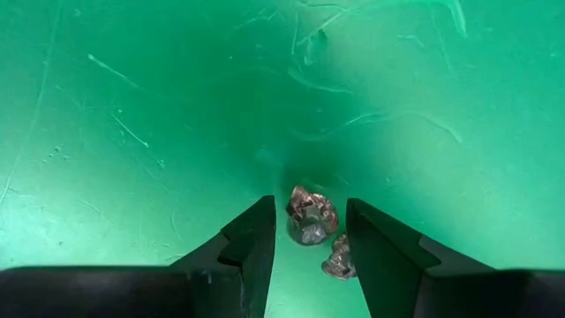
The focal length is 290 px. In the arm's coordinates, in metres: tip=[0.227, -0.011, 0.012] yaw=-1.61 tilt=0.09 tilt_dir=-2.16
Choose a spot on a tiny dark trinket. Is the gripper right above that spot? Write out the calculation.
Tiny dark trinket: pixel (311, 215)
Going straight down, the gripper lands at: (312, 209)
Offset right in the image ≈ -0.002 m
Offset up in the image ≈ 0.000 m
Image right, in the arm's axes = (cos(yaw), sin(yaw)) = (cos(-1.61), sin(-1.61)) = (-0.039, -0.999)
Image up, in the arm's axes = (-sin(yaw), cos(yaw)) = (0.999, -0.039)
Move = offset right × image right + offset up × image up = -0.002 × (-0.039, -0.999) + 0.000 × (0.999, -0.039) = (0.000, 0.002) m
New position = tip + move = (0.227, -0.011) + (0.000, 0.002) = (0.227, -0.009) m
Length of the move = √(0.000² + 0.002²) = 0.002 m
Lined up (within 0.02 m)? 0.002 < 0.02, so yes
